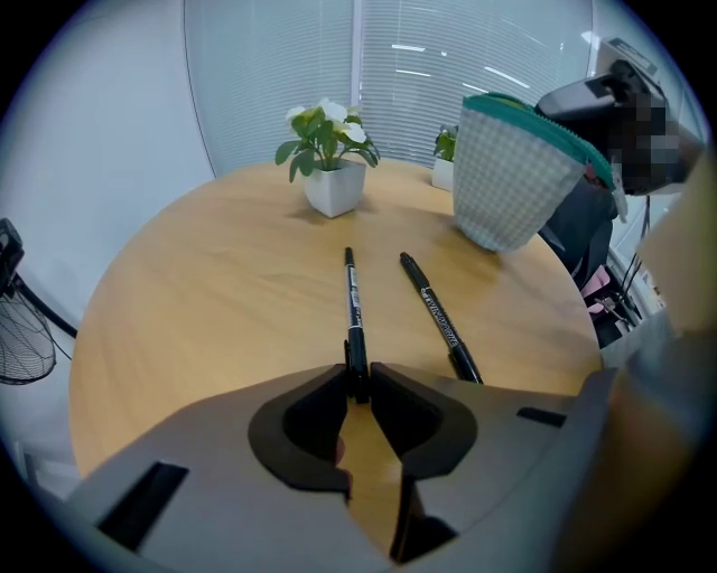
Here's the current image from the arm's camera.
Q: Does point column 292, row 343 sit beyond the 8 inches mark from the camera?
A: nope
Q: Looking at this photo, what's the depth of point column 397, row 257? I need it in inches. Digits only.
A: 7.1
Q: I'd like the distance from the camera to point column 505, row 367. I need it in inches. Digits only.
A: 4.2
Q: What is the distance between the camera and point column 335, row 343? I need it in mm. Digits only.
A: 122
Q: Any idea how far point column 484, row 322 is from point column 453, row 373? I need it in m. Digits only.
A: 0.061
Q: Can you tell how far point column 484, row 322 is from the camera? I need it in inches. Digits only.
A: 5.2
